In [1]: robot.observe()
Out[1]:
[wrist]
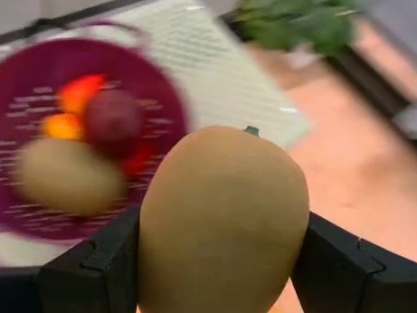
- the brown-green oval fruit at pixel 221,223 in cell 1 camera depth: 7.6cm
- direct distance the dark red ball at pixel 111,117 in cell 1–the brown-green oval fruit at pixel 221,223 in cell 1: 11.4cm
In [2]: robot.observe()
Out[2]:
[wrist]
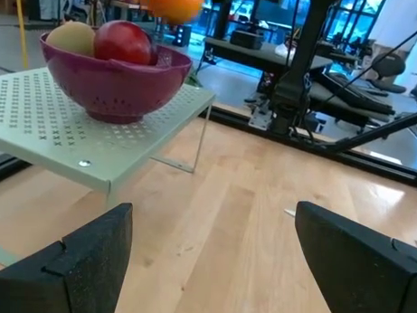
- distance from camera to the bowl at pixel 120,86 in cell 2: 23.9cm
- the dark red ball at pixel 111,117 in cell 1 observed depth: 16.5cm
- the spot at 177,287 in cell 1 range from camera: 7.8cm
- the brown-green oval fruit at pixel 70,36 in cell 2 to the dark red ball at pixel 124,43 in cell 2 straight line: 6.2cm
